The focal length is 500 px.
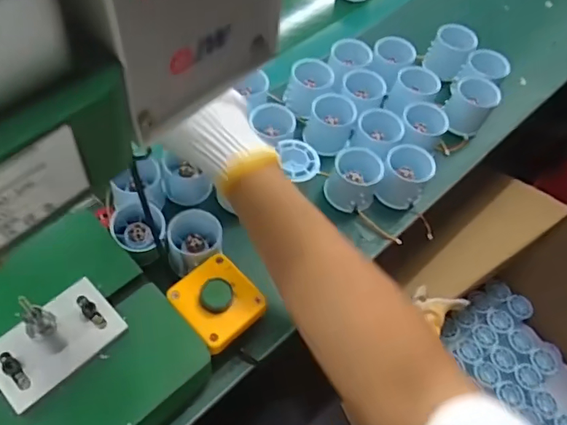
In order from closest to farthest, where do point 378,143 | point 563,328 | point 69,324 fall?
1. point 69,324
2. point 378,143
3. point 563,328

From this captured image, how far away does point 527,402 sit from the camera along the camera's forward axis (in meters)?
1.107

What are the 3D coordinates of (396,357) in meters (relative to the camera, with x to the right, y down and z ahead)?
(0.084, 0.109, 0.382)

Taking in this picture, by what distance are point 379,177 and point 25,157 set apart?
0.445 m

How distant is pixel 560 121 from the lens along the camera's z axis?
1546 mm

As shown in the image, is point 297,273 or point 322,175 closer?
point 297,273

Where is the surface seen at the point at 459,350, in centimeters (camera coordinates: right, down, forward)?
(39.1, 30.8, 115.2)

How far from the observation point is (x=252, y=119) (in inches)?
22.27

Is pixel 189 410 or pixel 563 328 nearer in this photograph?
pixel 189 410

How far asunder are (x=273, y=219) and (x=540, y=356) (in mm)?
1025

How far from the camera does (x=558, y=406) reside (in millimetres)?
1128

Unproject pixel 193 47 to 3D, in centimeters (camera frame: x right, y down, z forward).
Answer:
(-3.5, -6.5, 19.4)

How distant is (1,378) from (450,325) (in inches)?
40.53

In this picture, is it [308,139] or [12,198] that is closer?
[12,198]

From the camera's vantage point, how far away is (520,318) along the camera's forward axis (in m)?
1.237

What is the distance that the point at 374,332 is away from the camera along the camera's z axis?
0.390 meters

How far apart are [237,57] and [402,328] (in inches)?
9.77

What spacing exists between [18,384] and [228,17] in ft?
1.019

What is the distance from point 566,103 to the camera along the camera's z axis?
58.50 inches

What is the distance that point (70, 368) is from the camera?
14.57 inches

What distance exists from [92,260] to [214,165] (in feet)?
0.610

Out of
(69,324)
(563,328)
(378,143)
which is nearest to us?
(69,324)

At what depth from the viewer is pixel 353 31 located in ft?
2.715
